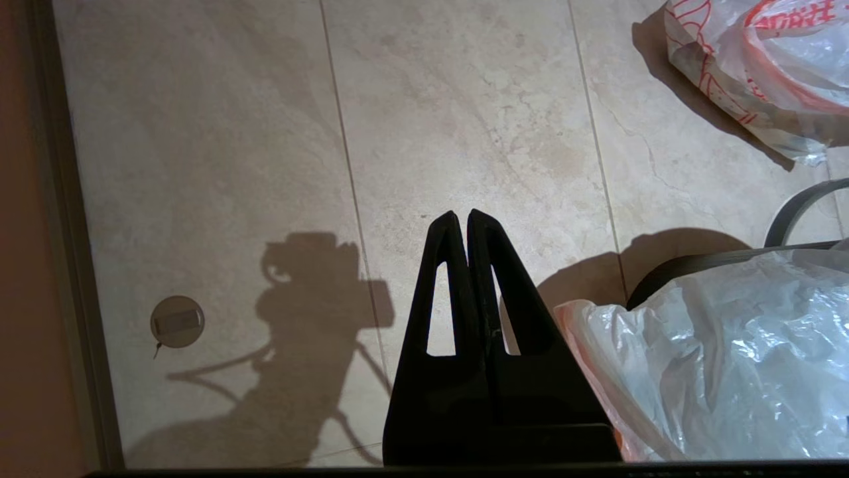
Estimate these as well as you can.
How much jaw opening does the round floor fitting at pixel (176, 320) require? [m] Tell me briefly.
Something like 0.060 m.
Tell me the distance from the camera to the round floor fitting at pixel (176, 320). [m] Tell me briefly.
0.495 m from the camera.
I want to know how far the bag at pixel (730, 359) is from the camera. [m] Answer in a sentence.
The bag at pixel (730, 359) sits about 0.253 m away.
